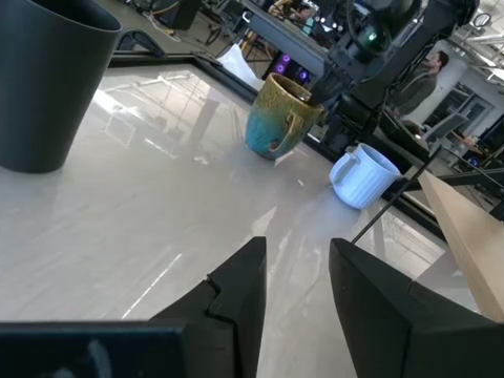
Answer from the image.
What's the fingertip-to-target distance if the target is the black cup located at x=51, y=37 (centimetres)? Digits only.
Answer: 21.4
What's the forward offset of the mug located at x=282, y=117 from the fingertips along the tool axis (centimetres)? Digits only.
Answer: 41.6
